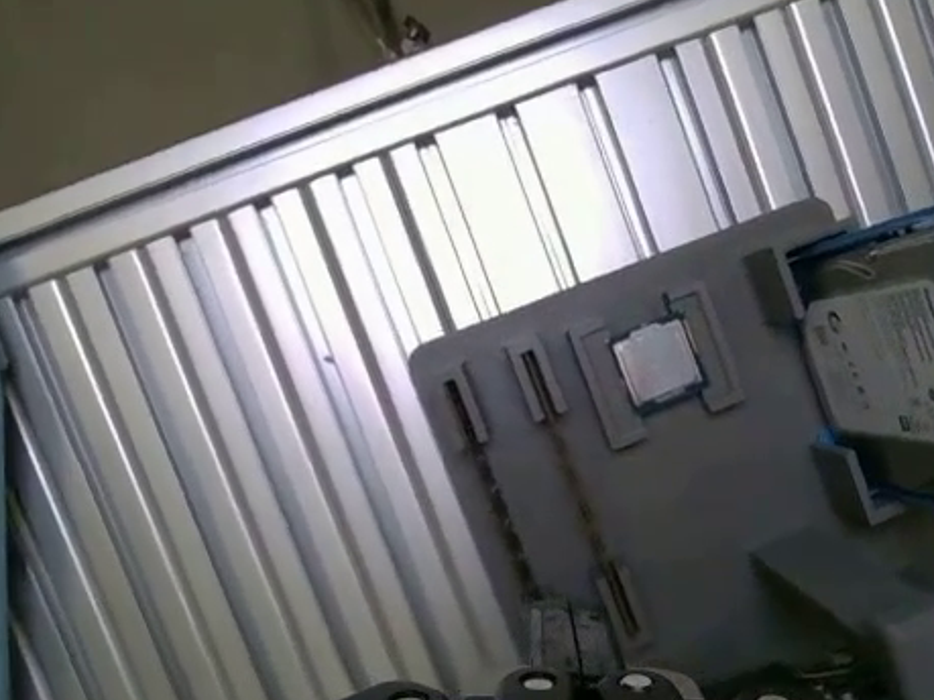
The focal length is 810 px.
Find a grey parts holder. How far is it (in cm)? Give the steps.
Location: (619, 469)
Edge pixels: (481, 550), (821, 425)
Span in the image = √((821 - 481)² + (550 - 425)²) = 362 px
True span ≈ 16.7 cm
Distance = focal length × true span / span in the image = 810 × 16.7 / 362 = 37.4 cm
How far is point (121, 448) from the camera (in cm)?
37.2
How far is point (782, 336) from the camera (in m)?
0.367
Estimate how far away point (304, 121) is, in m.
0.362
